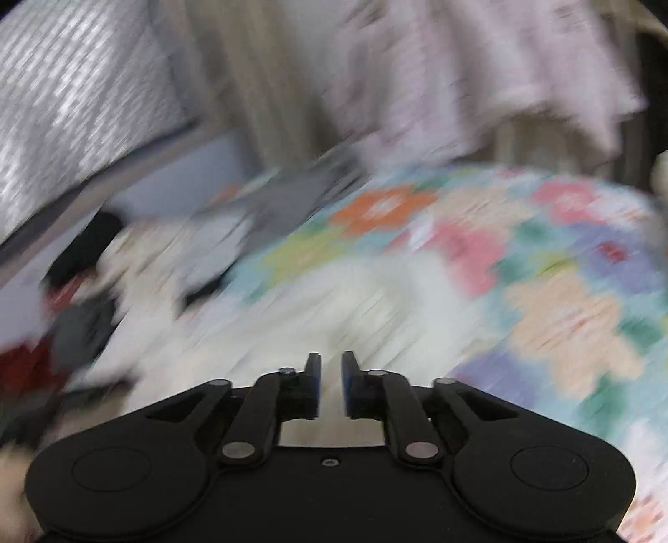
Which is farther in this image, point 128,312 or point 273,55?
point 273,55

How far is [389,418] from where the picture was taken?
0.07 metres

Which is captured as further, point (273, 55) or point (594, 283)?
point (273, 55)

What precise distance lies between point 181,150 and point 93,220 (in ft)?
1.63

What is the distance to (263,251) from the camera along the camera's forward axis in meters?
0.53

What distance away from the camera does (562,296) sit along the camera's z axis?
274mm

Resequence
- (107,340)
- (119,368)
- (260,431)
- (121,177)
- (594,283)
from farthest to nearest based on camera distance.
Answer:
(121,177), (107,340), (119,368), (594,283), (260,431)

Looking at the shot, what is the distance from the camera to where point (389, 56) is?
1.863 ft

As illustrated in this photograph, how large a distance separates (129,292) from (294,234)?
1.052 feet

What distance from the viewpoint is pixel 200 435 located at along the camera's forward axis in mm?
61

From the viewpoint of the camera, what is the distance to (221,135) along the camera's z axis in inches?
46.63

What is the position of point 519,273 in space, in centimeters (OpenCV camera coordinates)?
(22.6, -1.9, 31.9)

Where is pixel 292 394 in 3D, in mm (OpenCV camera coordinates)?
(-11, 33, 93)

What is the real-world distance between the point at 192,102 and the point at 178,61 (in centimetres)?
20.8

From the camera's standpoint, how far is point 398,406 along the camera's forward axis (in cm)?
7.5

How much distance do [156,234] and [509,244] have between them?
66.2 cm

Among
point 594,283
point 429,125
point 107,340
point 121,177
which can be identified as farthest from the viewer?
point 121,177

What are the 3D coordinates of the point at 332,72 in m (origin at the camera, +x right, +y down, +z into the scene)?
(0.011, -0.676, 0.795)

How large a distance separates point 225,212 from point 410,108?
0.47m

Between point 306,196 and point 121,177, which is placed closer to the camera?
point 306,196

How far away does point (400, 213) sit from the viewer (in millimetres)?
492

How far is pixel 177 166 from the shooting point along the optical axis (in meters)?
1.06

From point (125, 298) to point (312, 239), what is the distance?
354 mm
